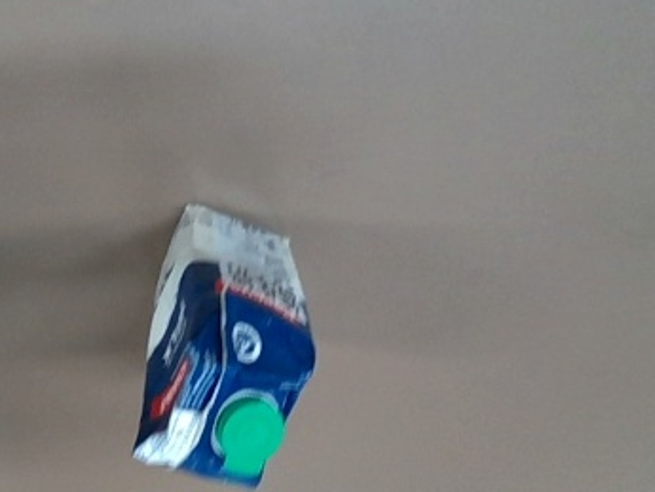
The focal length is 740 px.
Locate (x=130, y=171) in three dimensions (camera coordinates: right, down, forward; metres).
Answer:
(-0.132, -0.049, 0.480)

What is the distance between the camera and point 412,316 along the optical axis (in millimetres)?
547

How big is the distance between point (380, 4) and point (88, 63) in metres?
0.187

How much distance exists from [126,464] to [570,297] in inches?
14.09

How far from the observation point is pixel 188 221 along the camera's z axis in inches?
18.63

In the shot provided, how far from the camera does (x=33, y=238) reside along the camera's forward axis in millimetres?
483

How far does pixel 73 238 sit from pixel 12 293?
6.1 cm

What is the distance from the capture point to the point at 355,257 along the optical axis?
525mm

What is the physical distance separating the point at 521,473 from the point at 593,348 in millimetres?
119

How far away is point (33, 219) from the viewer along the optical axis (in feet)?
1.571

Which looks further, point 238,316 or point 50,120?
point 50,120

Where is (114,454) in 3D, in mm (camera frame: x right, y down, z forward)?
(-165, 162, 547)

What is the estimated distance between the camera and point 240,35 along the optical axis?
1.521 feet

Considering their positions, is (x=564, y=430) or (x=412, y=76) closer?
(x=412, y=76)

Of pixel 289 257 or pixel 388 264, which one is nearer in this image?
pixel 289 257

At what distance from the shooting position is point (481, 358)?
568 millimetres

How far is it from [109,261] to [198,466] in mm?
210

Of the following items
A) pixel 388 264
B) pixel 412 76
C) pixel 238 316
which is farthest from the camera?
pixel 388 264

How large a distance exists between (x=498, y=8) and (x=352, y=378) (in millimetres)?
274

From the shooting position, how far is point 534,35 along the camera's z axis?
49.4 cm

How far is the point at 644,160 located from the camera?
53.5 centimetres

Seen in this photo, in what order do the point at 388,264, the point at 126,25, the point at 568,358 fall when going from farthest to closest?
the point at 568,358, the point at 388,264, the point at 126,25

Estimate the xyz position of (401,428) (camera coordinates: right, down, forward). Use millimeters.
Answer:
(57, 142, 578)
